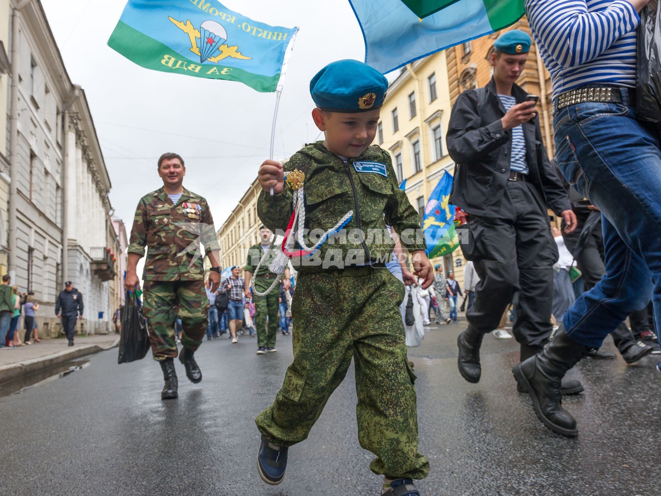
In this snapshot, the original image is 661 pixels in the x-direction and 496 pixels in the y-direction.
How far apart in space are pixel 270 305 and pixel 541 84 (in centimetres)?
1693

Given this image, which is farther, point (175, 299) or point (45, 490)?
point (175, 299)

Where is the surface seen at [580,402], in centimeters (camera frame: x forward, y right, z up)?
(319, 142, -88)

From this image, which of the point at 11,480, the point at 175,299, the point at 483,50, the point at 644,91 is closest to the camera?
the point at 644,91

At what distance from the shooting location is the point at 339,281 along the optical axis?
6.62ft

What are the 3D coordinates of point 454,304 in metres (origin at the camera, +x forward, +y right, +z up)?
(17.61, 3.92, -1.79)

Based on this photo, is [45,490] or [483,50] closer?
[45,490]

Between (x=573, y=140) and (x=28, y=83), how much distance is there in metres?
21.7

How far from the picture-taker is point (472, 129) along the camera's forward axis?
3.39 m

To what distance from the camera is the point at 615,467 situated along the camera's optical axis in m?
2.09

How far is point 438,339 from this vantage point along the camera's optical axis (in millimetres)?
8857

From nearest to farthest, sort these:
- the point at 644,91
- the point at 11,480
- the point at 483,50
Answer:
the point at 644,91
the point at 11,480
the point at 483,50

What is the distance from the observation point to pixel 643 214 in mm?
1958

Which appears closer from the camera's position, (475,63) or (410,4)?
(410,4)

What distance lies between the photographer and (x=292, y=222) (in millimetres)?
2074

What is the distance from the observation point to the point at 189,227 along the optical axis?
4824mm

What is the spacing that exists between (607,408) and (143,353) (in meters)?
3.58

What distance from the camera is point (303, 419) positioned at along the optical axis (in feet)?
6.51

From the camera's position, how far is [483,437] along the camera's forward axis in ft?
8.49

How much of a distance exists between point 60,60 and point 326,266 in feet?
84.3

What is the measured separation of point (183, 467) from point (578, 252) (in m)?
4.03

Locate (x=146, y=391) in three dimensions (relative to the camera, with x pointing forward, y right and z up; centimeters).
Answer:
(488, -163, -127)

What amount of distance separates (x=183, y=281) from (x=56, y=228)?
72.0ft
